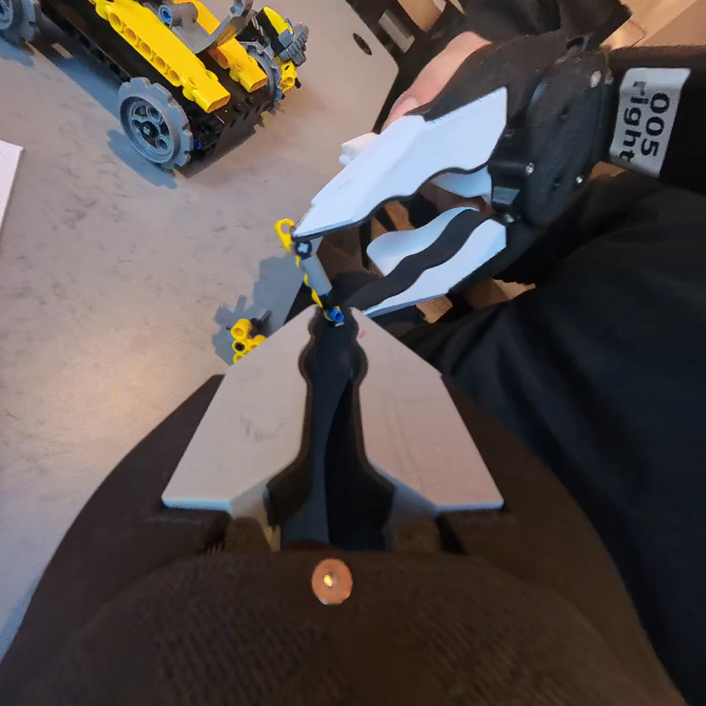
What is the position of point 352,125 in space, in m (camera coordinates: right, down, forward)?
(-0.002, -0.241, 0.354)

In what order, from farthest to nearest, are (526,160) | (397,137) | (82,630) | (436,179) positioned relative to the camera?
(436,179) → (526,160) → (397,137) → (82,630)

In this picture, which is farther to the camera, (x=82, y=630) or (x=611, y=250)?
(x=611, y=250)

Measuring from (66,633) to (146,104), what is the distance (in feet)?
0.666

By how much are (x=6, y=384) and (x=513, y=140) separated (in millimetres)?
225

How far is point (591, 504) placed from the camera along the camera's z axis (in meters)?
0.196

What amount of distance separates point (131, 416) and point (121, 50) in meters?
0.187

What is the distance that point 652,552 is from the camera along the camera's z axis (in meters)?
0.177

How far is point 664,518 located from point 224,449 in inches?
8.47

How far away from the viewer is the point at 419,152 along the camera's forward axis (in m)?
0.129

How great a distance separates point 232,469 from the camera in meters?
0.069

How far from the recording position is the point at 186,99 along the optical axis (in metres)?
0.185

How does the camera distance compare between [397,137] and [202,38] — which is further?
[202,38]

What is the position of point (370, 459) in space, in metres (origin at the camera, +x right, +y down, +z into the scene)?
(0.003, 0.022, 0.073)

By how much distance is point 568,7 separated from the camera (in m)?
0.975

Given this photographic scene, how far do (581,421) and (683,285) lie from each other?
9.9 centimetres

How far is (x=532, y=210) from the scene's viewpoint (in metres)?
0.173

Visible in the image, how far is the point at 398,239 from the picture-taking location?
193 mm

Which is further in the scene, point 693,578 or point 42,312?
point 693,578

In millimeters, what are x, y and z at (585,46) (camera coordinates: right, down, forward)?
(97, -129, 145)

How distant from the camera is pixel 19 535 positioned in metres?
0.104

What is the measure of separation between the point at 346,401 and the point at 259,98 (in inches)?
7.99

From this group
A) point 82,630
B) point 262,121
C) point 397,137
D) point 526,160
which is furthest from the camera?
point 262,121
